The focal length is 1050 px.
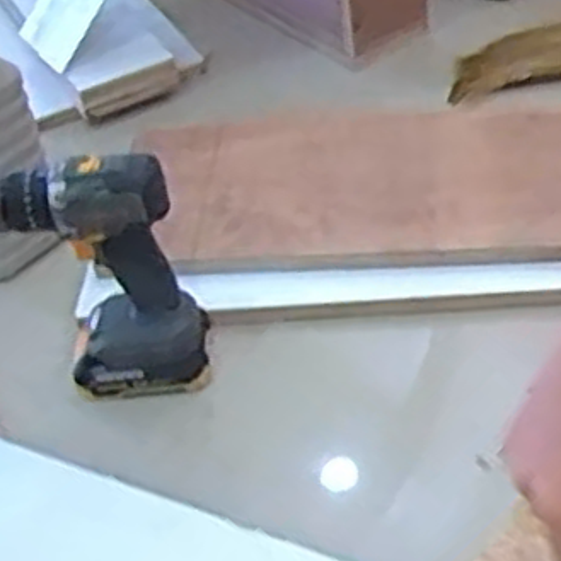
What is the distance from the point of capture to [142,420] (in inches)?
35.82

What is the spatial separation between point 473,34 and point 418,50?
0.293 feet

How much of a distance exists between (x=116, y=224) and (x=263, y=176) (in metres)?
0.277

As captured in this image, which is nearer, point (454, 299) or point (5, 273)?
point (454, 299)

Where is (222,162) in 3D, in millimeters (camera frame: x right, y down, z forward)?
(-61, -123, 1090)

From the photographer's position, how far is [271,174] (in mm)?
1051

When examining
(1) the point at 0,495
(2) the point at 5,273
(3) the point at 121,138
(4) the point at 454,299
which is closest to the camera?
(1) the point at 0,495

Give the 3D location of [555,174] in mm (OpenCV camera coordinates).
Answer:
(268, -103, 1017)

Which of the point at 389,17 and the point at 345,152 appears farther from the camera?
the point at 389,17

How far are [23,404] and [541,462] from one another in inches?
25.05

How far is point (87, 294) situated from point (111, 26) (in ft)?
1.456

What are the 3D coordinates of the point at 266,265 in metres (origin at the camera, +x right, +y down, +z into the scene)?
(-0.012, -0.014, 0.956)

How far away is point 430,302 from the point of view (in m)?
0.938

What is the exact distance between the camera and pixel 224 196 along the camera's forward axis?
1029 mm

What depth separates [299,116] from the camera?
3.759ft

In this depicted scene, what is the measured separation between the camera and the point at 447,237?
3.155 ft

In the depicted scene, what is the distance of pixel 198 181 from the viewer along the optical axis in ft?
3.449

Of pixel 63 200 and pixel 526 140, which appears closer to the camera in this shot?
pixel 63 200

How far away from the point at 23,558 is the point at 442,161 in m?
0.555

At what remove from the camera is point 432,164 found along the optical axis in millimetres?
1040

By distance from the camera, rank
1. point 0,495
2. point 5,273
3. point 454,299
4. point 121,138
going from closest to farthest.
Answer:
1. point 0,495
2. point 454,299
3. point 5,273
4. point 121,138

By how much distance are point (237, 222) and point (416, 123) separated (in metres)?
0.236

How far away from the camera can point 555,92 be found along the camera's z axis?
112.8 cm
